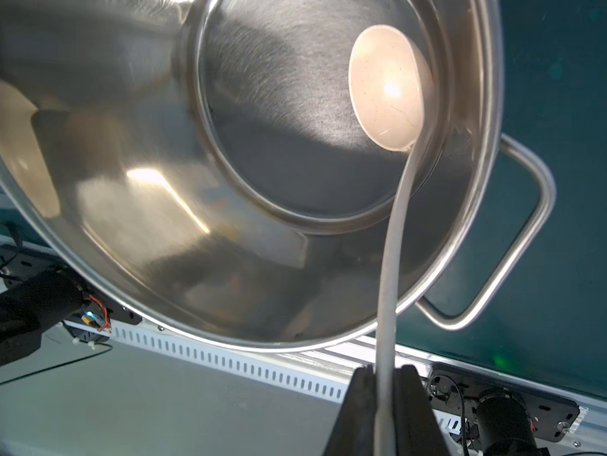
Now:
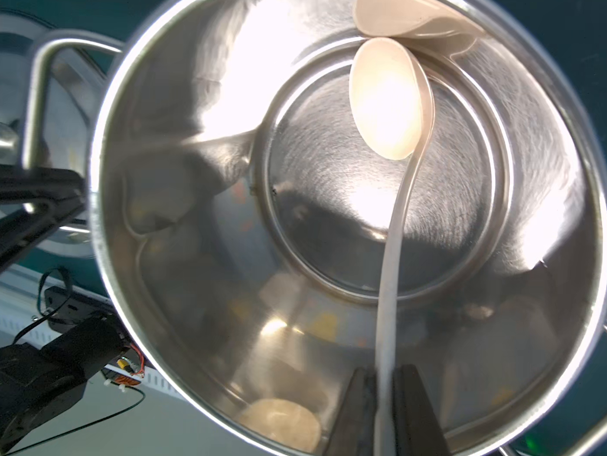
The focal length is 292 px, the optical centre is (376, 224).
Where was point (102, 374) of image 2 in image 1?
[68, 332]
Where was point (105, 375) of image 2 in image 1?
[72, 333]
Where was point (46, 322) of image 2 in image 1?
out of view
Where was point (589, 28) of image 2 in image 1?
out of view
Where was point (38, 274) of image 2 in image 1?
out of view
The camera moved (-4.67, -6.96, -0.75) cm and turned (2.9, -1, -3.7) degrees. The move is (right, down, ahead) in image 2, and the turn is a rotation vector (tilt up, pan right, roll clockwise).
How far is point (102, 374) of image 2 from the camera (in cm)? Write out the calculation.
In image 1: (68, 332)
Lens distortion: small, but non-square pixels can throw off triangulation
Depth by eye ≈ 44.7 cm
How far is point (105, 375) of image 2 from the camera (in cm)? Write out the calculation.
In image 1: (72, 333)
Lens distortion: small, but non-square pixels can throw off triangulation
Depth by eye ≈ 44.9 cm
